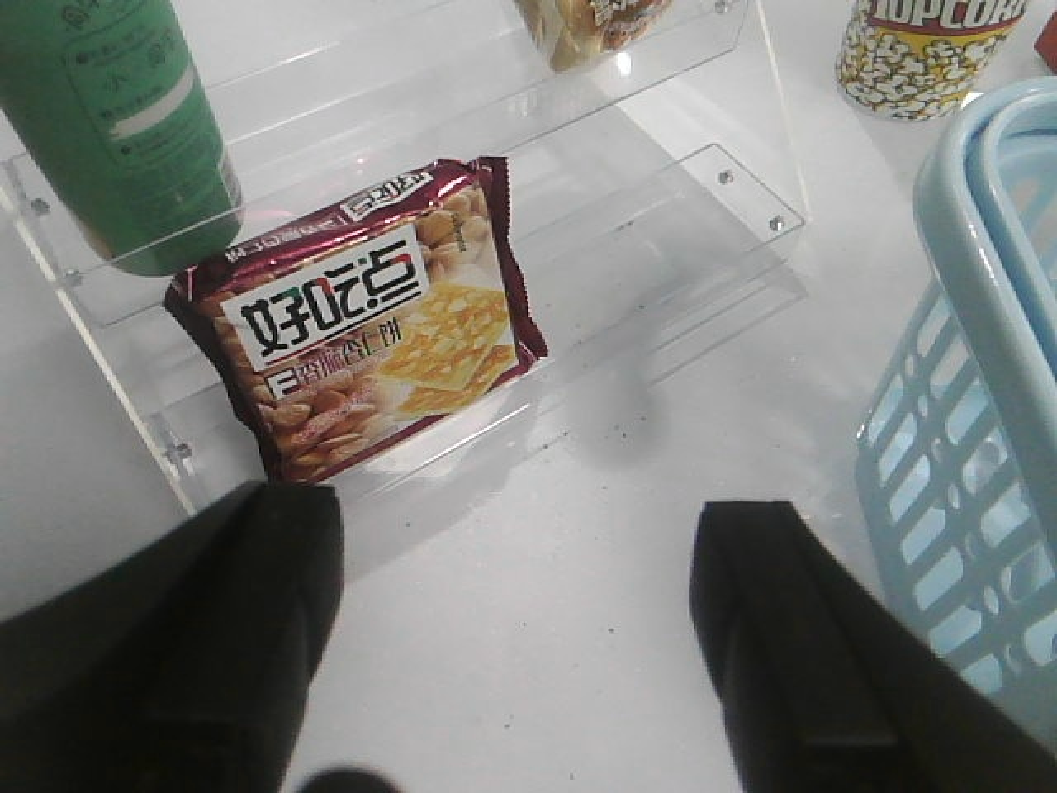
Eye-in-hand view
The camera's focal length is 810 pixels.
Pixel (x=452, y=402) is two centimetres above the table.
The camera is thirty-seven centimetres above the table.
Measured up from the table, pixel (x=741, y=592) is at twenty-eight centimetres.
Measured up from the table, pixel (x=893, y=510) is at four centimetres.
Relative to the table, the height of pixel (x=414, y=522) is zero centimetres.
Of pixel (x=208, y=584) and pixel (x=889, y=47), pixel (x=889, y=47) is lower.
